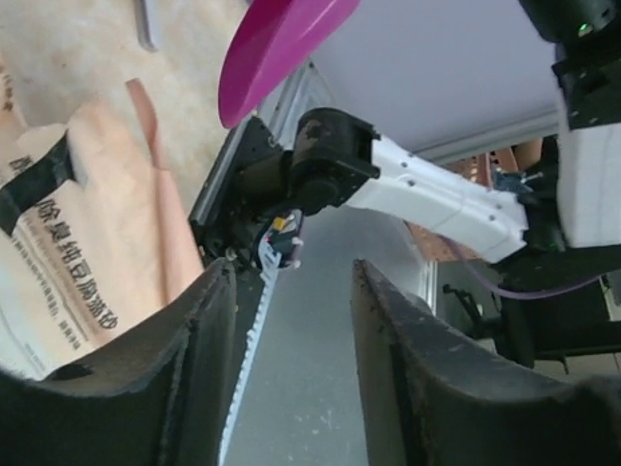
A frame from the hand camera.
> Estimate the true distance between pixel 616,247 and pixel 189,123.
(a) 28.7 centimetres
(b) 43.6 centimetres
(b)
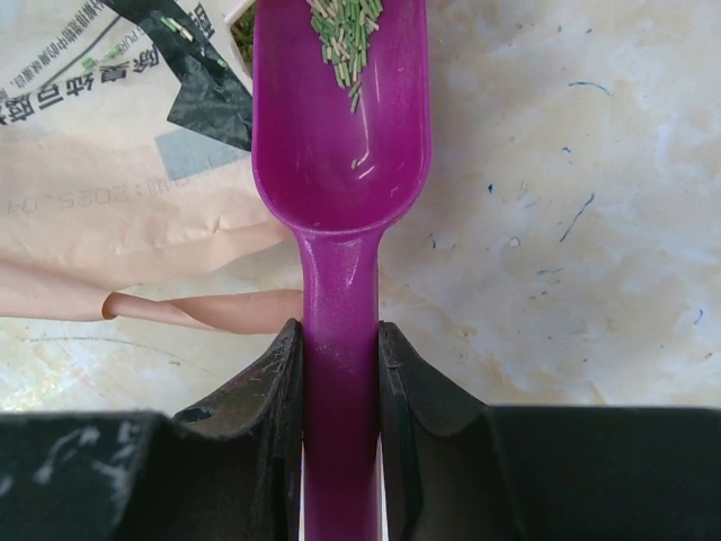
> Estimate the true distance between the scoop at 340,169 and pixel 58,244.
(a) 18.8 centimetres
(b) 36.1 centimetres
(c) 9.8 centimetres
(c)
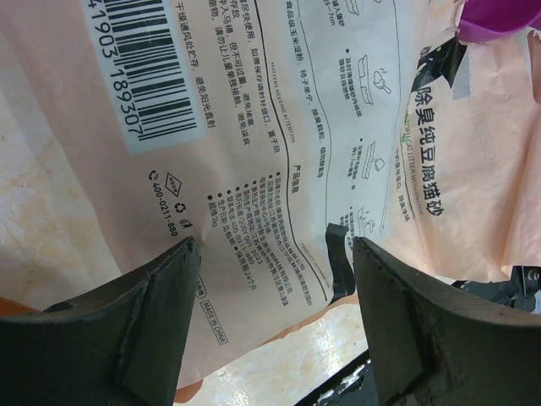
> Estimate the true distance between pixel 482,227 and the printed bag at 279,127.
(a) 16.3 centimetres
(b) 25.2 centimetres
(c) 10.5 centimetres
(a)
